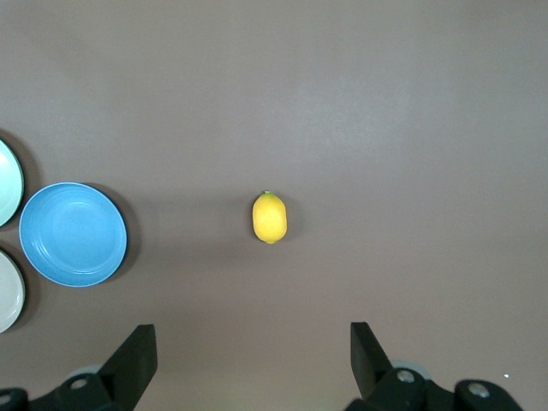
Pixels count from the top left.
Regardless of apparent size in the photo, which is smaller, the pebbled yellow lemon or the blue plate near (73,235)?
the pebbled yellow lemon
To place the blue plate near (73,235) at the horizontal centre of the image, should we move it left or right?
right
What horizontal direction, left or right, takes the blue plate near (73,235) to the pebbled yellow lemon in this picture?
right
